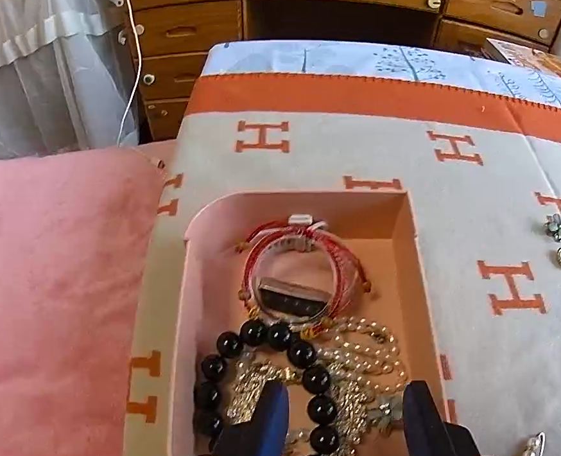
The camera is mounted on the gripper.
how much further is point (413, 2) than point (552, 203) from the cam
552mm
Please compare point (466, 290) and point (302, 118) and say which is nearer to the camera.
point (466, 290)
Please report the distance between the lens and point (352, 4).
920mm
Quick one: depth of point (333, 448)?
168mm
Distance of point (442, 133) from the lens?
348mm
